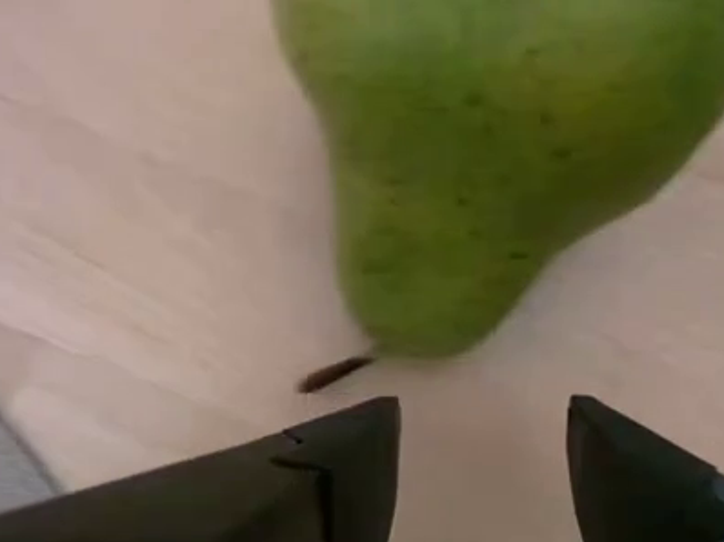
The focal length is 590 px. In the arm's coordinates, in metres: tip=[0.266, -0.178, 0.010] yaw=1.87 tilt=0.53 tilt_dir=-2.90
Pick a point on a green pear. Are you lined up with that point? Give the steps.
Green pear: at (506, 155)
Going straight down, the gripper lands at: (464, 428)
Gap right in the image ~ 0.000 m
Gap up in the image ~ 0.035 m
Image right, in the arm's axes = (cos(yaw), sin(yaw)) = (cos(1.87), sin(1.87)) = (-0.295, 0.956)
Image up, in the arm's axes = (-sin(yaw), cos(yaw)) = (-0.956, -0.295)
Move = gap right * image right + gap up * image up = 0.000 * (-0.295, 0.956) + 0.035 * (-0.956, -0.295) = (-0.033, -0.010) m
Goal = tip + move = (0.266, -0.178) + (-0.033, -0.010) = (0.233, -0.188) m
Length of the move = sqrt((-0.033)**2 + (-0.010)**2) = 0.034 m
Lined up (within 0.02 m)? 0.034 >= 0.02, so no
